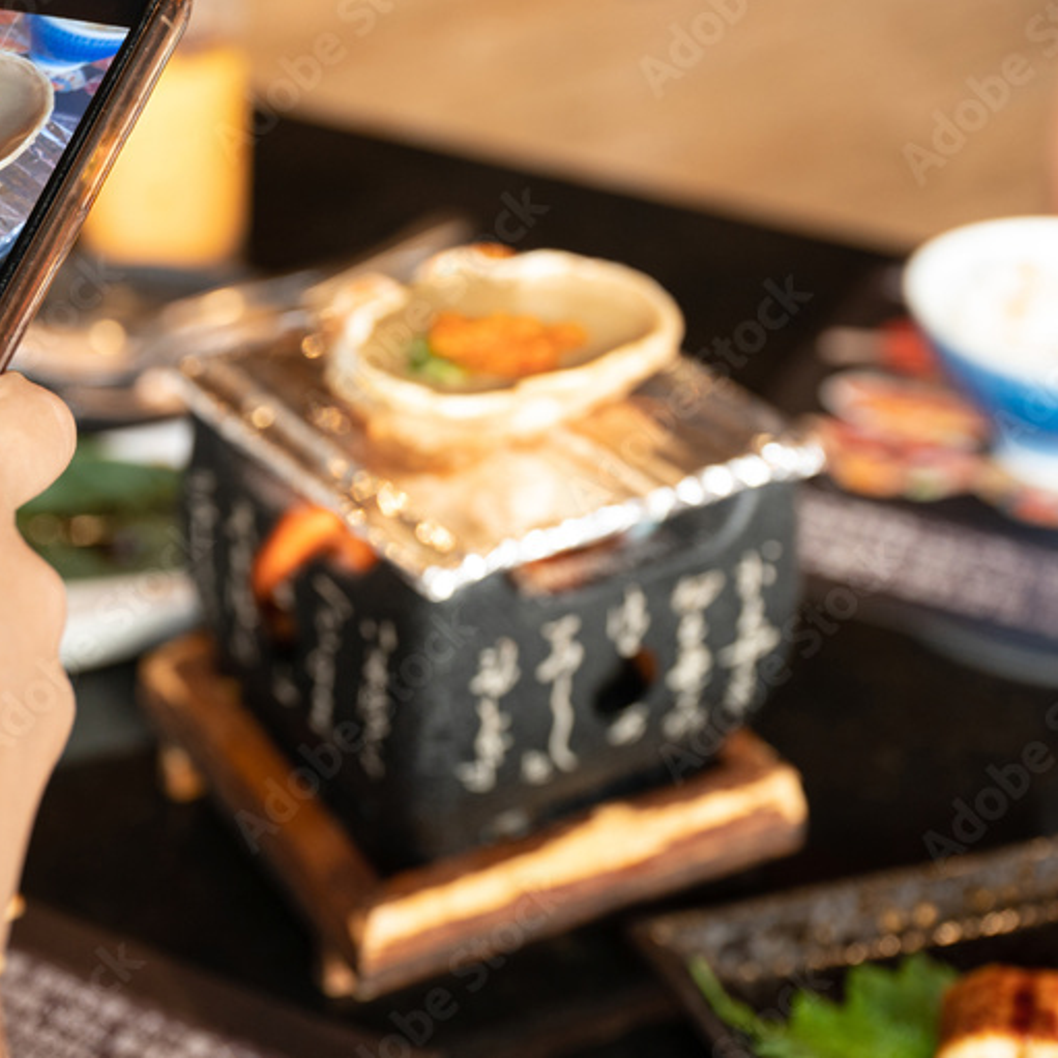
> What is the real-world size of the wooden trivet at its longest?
146 mm
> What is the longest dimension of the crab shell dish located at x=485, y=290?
85 mm
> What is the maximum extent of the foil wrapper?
144 mm
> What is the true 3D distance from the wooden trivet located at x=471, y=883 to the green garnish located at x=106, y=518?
180 mm
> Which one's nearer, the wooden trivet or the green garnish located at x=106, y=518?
The wooden trivet
